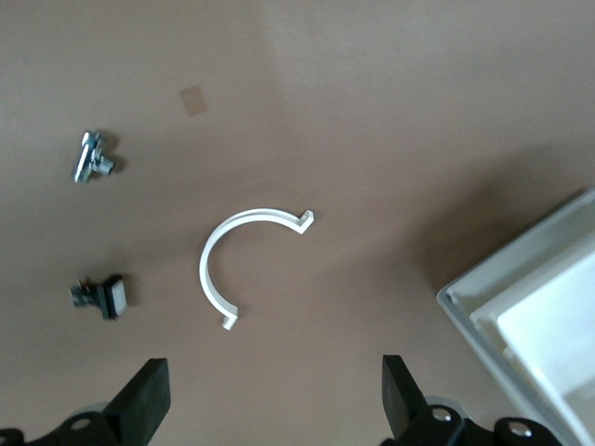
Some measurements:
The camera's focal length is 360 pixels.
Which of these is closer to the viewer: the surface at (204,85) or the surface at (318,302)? The surface at (204,85) is nearer the lens.
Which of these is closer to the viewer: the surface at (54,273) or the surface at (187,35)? The surface at (187,35) is nearer the lens.
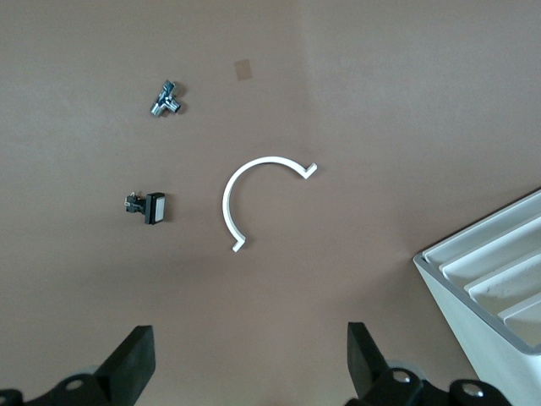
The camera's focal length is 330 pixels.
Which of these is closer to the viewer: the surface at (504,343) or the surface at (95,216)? The surface at (504,343) is nearer the lens.
